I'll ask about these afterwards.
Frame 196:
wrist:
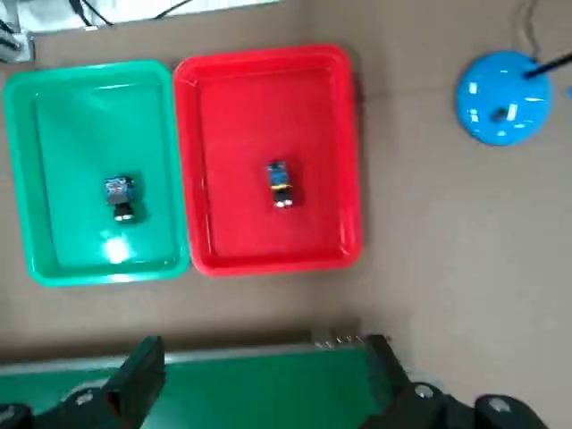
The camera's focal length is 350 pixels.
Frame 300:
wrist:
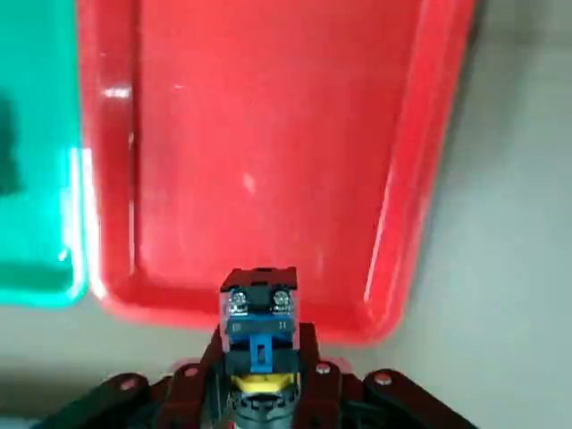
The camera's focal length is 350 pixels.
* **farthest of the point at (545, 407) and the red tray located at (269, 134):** the point at (545, 407)
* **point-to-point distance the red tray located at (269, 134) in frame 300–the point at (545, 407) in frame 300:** 38.2 cm
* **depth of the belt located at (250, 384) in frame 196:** 50.8 cm
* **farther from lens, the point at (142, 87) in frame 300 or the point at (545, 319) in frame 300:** the point at (545, 319) in frame 300
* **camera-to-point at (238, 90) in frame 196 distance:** 53.8 cm
